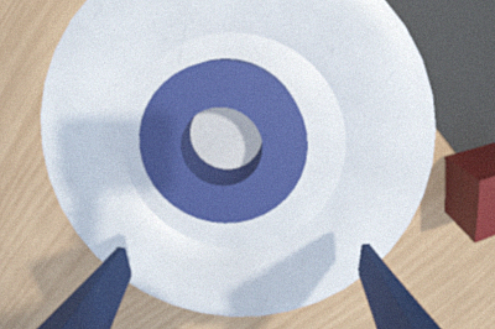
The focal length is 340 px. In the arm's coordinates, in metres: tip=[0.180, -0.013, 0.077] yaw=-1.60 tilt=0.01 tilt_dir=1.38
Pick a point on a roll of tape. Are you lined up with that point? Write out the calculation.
Roll of tape: at (206, 179)
Spot straight below the gripper: (244, 229)
Error right in the picture ~ -0.014 m
Error up in the picture ~ 0.034 m
Picture right, in the arm's axes = (cos(yaw), sin(yaw)) = (cos(-1.60), sin(-1.60)) = (-0.029, -1.000)
Picture up, in the arm's axes = (-sin(yaw), cos(yaw)) = (1.000, -0.029)
Move = error right * picture right + error up * picture up = -0.014 * (-0.029, -1.000) + 0.034 * (1.000, -0.029) = (0.034, 0.013) m
New position = tip + move = (0.180, -0.013) + (0.034, 0.013) = (0.214, 0.000) m
Distance to move = sqrt(0.034**2 + 0.013**2) = 0.036 m
Lined up (within 0.02 m)? 0.036 >= 0.02, so no
